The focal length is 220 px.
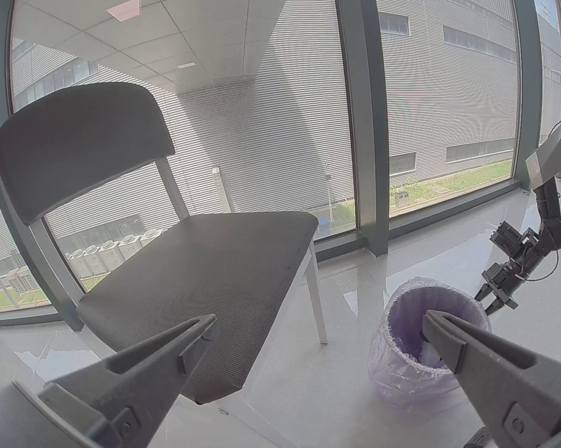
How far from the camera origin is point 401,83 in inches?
29.59

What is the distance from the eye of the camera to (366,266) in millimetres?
888

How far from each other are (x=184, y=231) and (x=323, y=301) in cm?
54.7

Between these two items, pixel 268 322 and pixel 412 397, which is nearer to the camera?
pixel 268 322

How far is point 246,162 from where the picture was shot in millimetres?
816

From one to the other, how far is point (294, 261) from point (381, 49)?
74.2cm

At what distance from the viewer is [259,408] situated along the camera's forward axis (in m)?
0.498

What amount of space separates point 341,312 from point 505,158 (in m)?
1.561

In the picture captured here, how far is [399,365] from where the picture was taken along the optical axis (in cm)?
32.6

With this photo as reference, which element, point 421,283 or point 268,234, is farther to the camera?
point 421,283

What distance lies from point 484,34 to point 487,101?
0.410 m

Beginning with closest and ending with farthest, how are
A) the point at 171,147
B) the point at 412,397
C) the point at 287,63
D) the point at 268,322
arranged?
the point at 268,322 < the point at 412,397 < the point at 171,147 < the point at 287,63

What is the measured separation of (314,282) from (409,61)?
98.2 centimetres

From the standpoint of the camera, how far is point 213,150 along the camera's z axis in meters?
0.777

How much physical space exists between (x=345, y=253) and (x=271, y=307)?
781 millimetres

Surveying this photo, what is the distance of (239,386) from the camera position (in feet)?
0.632

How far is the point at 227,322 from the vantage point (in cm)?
24.4

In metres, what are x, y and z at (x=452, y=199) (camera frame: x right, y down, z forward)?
(1.008, -0.135, 1.066)

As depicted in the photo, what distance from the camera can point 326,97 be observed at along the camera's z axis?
752 mm

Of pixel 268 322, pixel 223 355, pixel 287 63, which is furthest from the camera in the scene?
pixel 287 63

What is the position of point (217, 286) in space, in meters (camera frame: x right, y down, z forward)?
(-0.088, 0.086, 0.302)

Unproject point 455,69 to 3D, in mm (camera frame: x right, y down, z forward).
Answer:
(840, -770, 733)

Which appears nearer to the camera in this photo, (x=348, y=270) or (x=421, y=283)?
(x=421, y=283)
